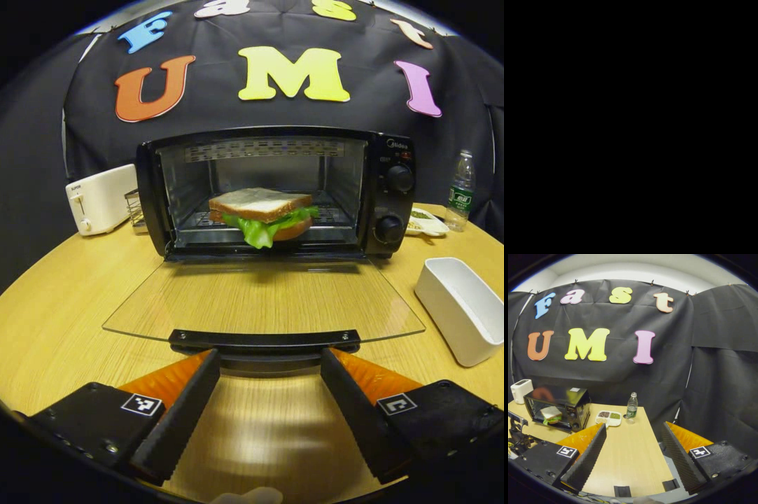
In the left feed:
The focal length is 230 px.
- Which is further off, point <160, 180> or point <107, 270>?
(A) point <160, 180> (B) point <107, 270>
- B
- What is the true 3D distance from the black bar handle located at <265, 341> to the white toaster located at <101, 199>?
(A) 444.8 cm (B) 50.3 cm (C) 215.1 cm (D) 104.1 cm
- B
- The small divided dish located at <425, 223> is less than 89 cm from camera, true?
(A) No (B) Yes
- B
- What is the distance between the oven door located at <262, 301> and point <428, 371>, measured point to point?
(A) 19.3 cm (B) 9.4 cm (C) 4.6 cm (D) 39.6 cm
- A
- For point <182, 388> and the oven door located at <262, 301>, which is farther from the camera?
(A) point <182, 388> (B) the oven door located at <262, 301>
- B
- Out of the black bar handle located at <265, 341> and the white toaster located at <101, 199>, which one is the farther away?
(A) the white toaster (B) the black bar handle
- A
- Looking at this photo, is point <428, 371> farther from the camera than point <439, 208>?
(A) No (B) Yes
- A
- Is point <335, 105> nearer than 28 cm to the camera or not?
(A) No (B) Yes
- A
